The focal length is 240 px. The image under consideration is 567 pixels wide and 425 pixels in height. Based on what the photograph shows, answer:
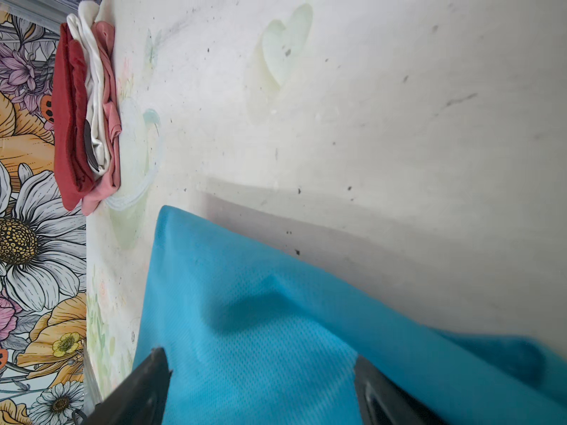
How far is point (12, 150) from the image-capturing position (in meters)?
0.452

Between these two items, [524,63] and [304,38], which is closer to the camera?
[524,63]

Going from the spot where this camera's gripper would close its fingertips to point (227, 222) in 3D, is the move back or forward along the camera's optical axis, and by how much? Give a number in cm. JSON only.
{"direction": "forward", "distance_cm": 6.9}

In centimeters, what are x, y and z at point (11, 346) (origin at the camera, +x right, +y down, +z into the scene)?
(-64.2, 29.4, 48.6)

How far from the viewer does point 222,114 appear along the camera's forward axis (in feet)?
0.538

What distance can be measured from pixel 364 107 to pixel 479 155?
42 mm

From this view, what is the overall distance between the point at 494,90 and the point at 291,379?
0.118 meters

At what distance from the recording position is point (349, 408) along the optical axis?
3.62 inches

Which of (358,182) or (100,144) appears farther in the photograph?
(100,144)

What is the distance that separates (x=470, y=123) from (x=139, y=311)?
13.45 inches

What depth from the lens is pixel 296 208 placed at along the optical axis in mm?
122

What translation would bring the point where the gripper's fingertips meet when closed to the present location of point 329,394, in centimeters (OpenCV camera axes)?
(2.8, 1.4, 0.4)

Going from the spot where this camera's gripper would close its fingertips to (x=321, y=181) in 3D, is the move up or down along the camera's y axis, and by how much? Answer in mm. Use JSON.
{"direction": "up", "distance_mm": 68}

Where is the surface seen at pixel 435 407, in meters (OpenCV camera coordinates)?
(0.039, 0.048, 0.063)

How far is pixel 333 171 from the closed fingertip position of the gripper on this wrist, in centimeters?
8.0

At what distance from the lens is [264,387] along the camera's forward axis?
0.104 metres

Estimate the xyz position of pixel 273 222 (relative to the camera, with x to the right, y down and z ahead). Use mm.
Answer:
(-7, 6, 133)

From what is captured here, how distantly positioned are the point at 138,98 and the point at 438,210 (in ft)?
1.042

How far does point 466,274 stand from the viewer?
0.260ft

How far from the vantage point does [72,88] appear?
1.051 feet

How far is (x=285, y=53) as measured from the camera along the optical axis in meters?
0.128

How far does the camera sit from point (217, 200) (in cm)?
16.7

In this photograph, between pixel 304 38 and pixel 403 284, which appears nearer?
pixel 403 284

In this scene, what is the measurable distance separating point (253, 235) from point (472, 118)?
106 mm

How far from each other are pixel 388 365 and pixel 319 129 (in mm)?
90

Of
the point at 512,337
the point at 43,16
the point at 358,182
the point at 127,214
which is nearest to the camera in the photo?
the point at 512,337

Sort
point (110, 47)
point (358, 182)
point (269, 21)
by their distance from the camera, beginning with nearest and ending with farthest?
point (358, 182) < point (269, 21) < point (110, 47)
